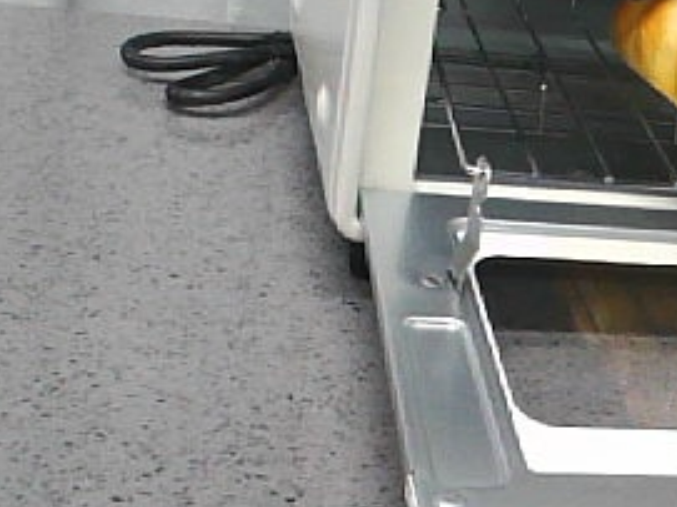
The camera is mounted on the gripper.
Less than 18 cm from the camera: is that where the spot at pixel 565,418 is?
No

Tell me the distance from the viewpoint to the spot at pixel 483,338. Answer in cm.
Estimated at 34.9 cm.

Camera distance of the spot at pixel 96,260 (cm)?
I'd say 43.9 cm.

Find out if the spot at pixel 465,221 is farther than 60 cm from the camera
No

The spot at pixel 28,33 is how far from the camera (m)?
About 0.620 m from the camera.

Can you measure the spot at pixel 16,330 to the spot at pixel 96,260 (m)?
My estimate is 0.050 m.

